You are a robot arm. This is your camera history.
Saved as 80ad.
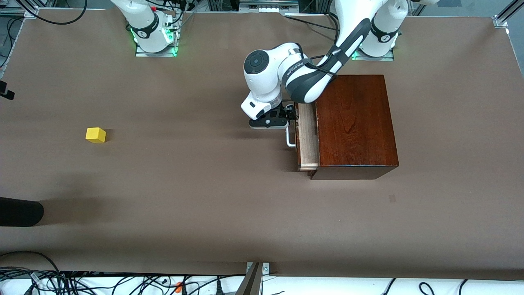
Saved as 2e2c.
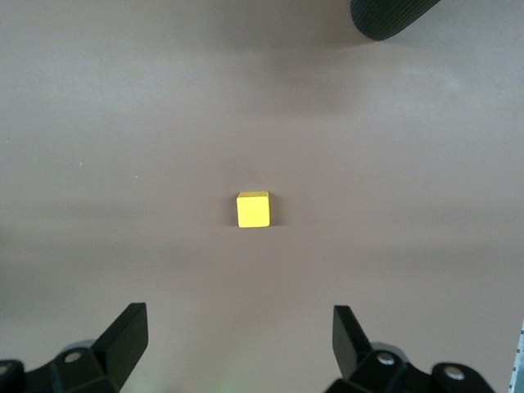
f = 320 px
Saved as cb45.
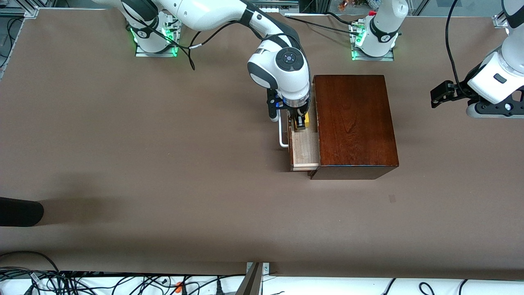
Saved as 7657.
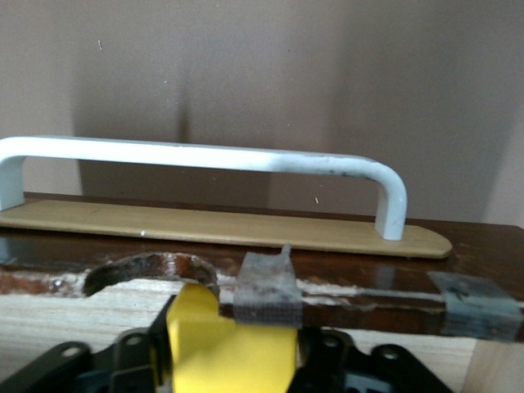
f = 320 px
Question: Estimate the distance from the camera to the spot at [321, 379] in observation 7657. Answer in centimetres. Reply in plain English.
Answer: The z-distance from the camera to the spot at [321, 379] in observation 7657 is 8.8 centimeters.

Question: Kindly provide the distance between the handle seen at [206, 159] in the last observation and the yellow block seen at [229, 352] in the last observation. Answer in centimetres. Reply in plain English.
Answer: From the handle seen at [206, 159] in the last observation to the yellow block seen at [229, 352] in the last observation it is 7.5 centimeters.

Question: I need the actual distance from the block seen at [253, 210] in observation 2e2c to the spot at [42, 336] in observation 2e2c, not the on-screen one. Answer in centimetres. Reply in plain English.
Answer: A straight line from the block seen at [253, 210] in observation 2e2c to the spot at [42, 336] in observation 2e2c would be 50.3 centimeters long.

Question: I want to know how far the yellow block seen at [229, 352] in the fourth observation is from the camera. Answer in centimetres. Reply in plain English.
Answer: The range from the camera to the yellow block seen at [229, 352] in the fourth observation is 12.2 centimeters.

